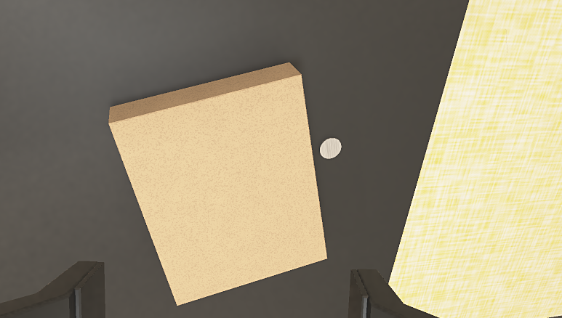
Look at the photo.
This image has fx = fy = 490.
Say the depth of the box at pixel (225, 179).

42.8 centimetres

how far away is point (232, 207) from the camera in this shot

44.3 centimetres

How far off is the box at pixel (225, 179) from point (555, 218)?

45.4 centimetres

